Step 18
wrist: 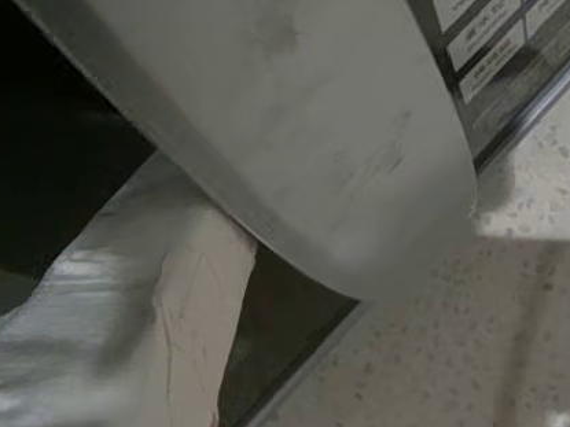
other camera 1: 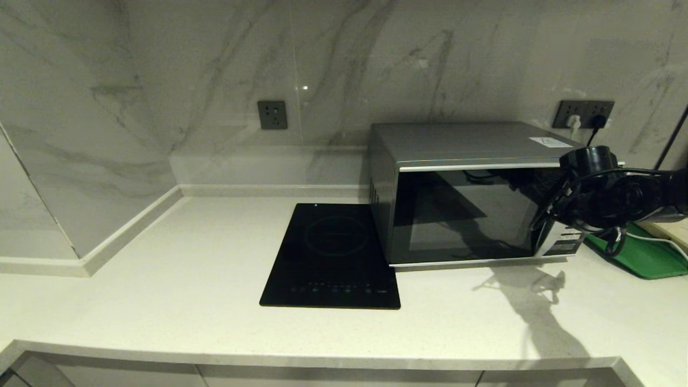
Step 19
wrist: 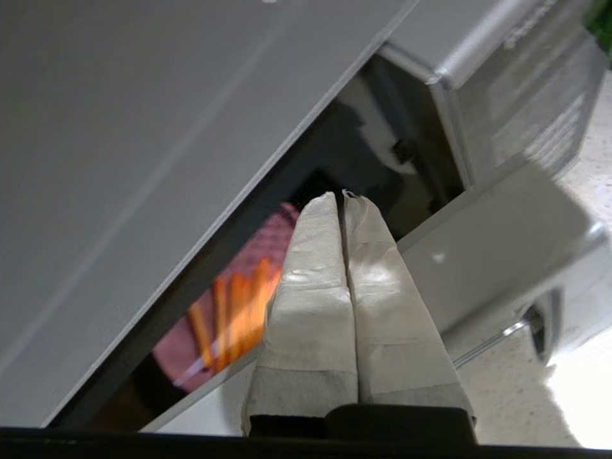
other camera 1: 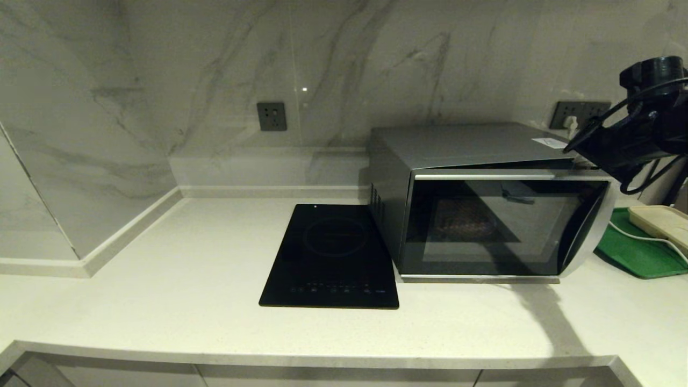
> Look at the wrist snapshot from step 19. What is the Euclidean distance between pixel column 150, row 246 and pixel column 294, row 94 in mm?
82
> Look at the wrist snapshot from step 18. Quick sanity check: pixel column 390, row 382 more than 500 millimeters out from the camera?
no
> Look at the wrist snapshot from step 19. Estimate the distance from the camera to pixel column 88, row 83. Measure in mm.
215
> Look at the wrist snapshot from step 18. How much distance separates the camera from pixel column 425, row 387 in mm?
285
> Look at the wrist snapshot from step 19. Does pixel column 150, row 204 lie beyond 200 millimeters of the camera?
no
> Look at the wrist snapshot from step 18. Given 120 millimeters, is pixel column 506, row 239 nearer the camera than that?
no
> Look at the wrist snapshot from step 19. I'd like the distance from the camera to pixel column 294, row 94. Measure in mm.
150
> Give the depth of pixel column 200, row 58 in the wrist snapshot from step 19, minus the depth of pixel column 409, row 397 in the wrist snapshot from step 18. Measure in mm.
-107
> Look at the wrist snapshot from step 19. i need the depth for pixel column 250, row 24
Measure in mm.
169
